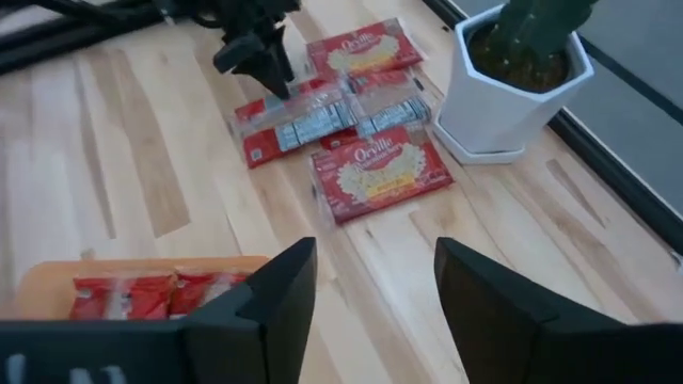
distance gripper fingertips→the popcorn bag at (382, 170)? About 13.2 inches.
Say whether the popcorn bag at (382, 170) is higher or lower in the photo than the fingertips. Higher.
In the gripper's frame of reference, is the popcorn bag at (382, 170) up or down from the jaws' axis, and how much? Down by 2.7 inches.
